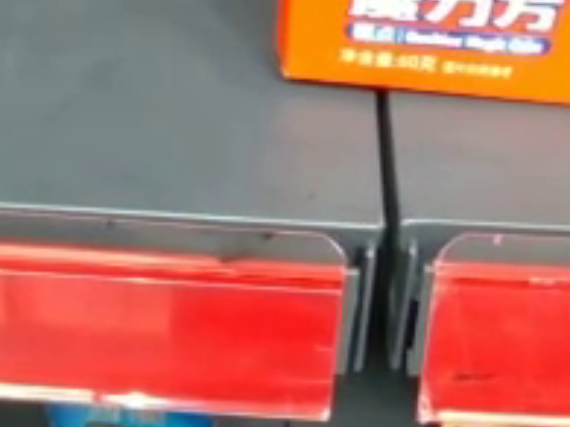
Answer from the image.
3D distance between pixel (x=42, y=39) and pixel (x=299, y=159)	3.3 inches
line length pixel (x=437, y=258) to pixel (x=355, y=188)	1.0 inches
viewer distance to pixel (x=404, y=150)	9.3 inches
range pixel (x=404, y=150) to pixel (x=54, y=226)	3.4 inches
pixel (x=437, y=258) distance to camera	8.6 inches
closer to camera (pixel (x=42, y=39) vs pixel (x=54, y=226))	pixel (x=54, y=226)
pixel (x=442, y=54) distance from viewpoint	9.5 inches
